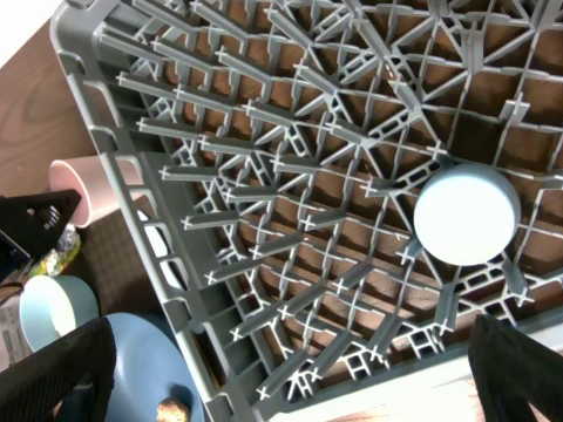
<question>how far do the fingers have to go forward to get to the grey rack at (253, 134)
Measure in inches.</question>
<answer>About 12 inches along the axis.</answer>
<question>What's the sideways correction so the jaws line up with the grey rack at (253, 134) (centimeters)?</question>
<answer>About 5 centimeters to the left.</answer>
